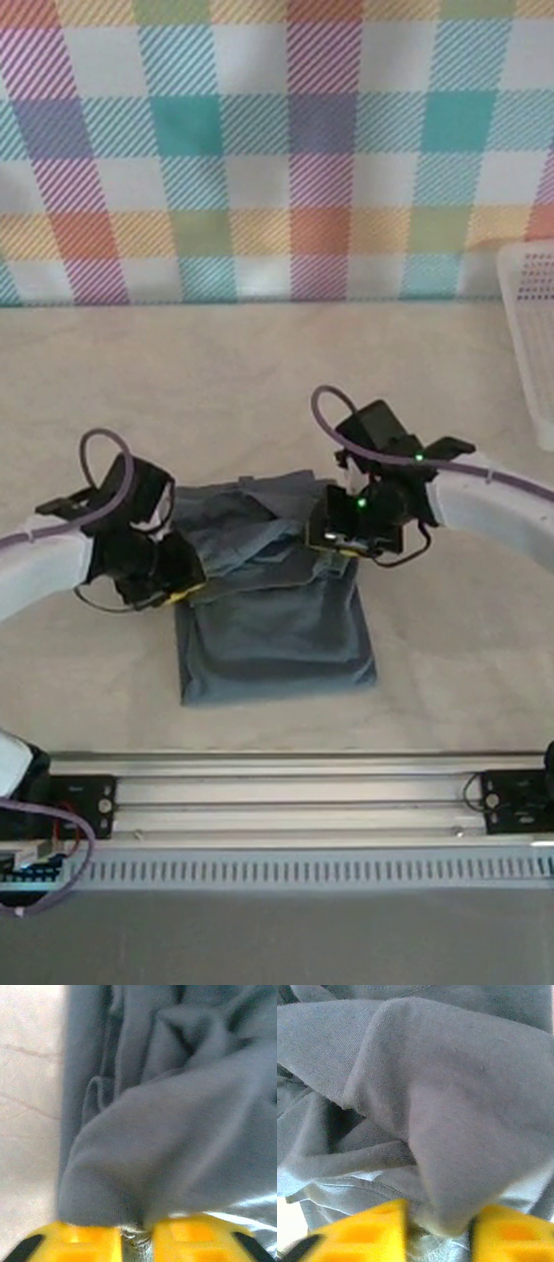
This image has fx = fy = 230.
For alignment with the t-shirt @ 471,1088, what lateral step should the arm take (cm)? Maybe 1.4 centimeters right.
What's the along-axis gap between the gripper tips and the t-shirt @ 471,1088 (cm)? 2.5 centimeters forward.
